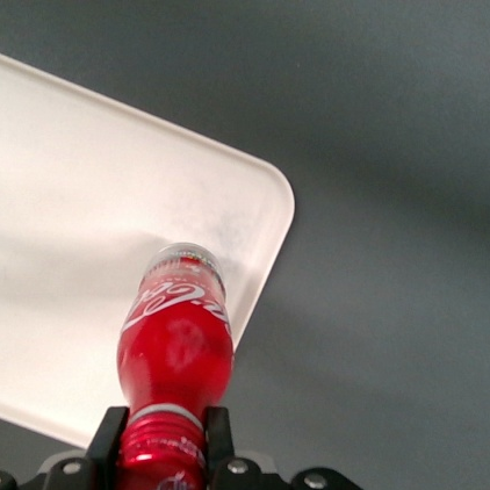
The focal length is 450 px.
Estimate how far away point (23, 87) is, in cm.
32.2
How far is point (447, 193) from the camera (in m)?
0.338
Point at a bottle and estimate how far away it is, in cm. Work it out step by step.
Location: (174, 357)
Opposite edges: (121, 384), (226, 385)
Size in pixels = sqrt((226 - 121)^2 + (385 - 384)^2) = 105 px
Real size ≈ 3.9 cm
Distance = focal length * real size / size in pixels = 450 * 3.9 / 105 = 16.7 cm
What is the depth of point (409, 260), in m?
0.349
